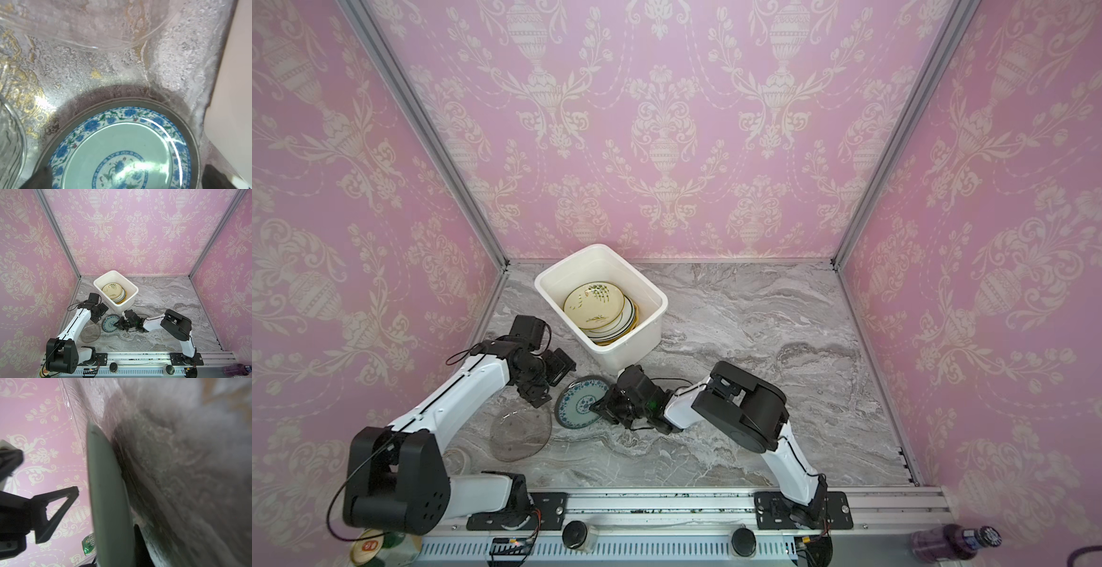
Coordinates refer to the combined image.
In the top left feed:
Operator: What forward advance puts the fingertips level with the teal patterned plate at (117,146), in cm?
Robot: 5.3
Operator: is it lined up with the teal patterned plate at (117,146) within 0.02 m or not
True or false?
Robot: False.
